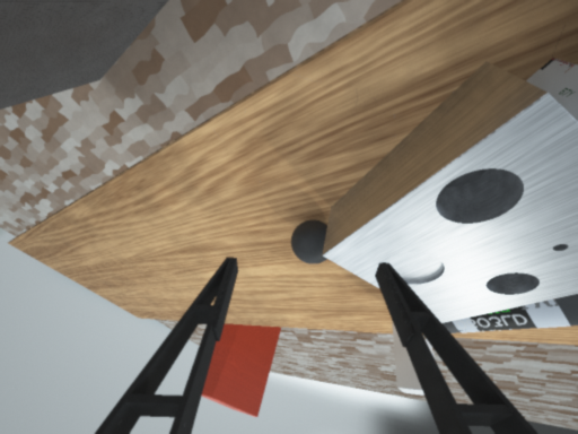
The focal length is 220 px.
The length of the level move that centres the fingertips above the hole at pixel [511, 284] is 18 centimetres.
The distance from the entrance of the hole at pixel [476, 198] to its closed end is 4 centimetres.
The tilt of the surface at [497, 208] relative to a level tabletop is 90°.
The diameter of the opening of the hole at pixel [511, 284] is 3 centimetres.
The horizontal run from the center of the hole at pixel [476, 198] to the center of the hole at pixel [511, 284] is 10 centimetres.
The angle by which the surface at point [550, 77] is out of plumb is 0°.
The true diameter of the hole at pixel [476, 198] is 4 centimetres.
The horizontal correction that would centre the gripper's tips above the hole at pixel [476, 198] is 10 centimetres.
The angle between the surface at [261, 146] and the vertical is 90°.
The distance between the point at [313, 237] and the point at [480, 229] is 15 centimetres.
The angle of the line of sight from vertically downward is 46°.
